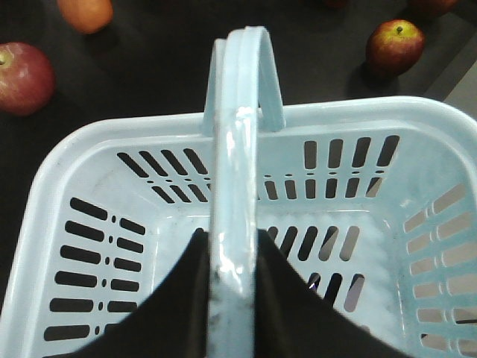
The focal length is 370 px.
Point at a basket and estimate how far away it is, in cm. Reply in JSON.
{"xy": [363, 184], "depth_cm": 29.9}
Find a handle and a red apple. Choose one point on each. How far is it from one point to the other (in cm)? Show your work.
Handle: pixel (242, 78), depth ≈ 12.2 cm
Red apple: pixel (27, 76), depth ≈ 47.4 cm
Gap in the image plane ≈ 28.1 cm
Depth gap = 47.4 - 12.2 = 35.2 cm
Total distance = sqrt(gap in the image plane^2 + depth gap^2) = sqrt(28.1^2 + 35.2^2) = 45.0 cm
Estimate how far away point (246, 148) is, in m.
0.111
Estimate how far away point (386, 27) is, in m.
0.495
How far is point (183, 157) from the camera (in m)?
0.269
